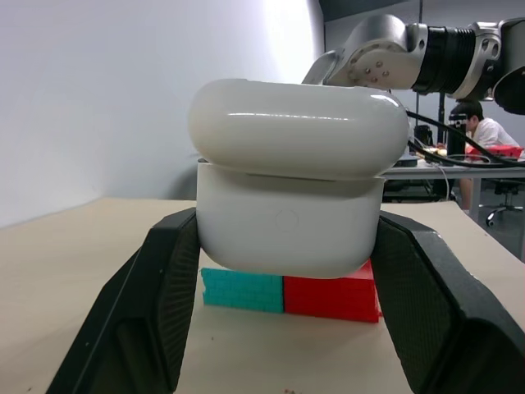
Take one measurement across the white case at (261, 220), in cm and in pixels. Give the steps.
True span: about 4.9 cm
Opposite edges: (197, 215), (376, 230)
Span in the image = sqrt((376 - 197)^2 + (230 - 215)^2) = 180 px
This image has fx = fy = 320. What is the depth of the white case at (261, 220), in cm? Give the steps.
Distance = focal length * true span / span in the image = 320 * 4.9 / 180 = 8.7 cm
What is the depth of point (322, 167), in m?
0.073
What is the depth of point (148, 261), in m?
0.067
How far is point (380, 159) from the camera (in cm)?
7.2
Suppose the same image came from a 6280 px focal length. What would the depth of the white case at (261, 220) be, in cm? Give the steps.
Distance = focal length * true span / span in the image = 6280 * 4.9 / 180 = 171.0 cm
